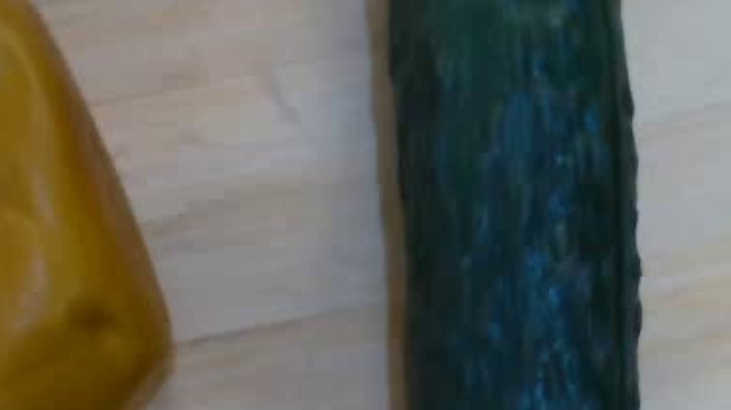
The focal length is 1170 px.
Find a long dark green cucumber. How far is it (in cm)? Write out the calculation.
Pixel: (509, 68)
Endpoints: (407, 302), (636, 290)
Span in pixels = sqrt((636 - 407)**2 + (302 - 290)**2) = 229 px
Real span ~ 3.4 cm
Depth = focal length * real span / span in pixels = 1170 * 3.4 / 229 = 17.4 cm
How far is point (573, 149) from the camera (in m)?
0.169
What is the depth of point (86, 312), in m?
0.183
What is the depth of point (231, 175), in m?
0.229
